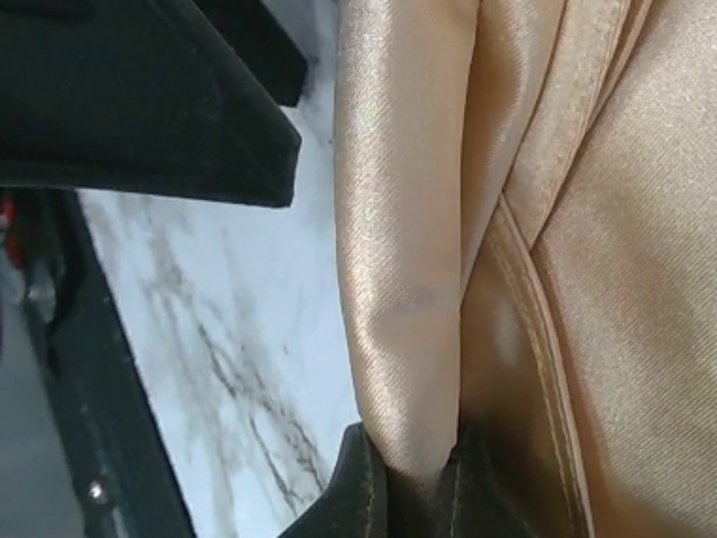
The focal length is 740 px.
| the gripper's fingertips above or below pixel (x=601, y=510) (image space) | above |
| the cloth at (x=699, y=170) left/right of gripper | right |
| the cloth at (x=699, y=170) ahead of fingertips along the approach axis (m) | 0.009 |
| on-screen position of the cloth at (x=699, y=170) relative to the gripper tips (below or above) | above |
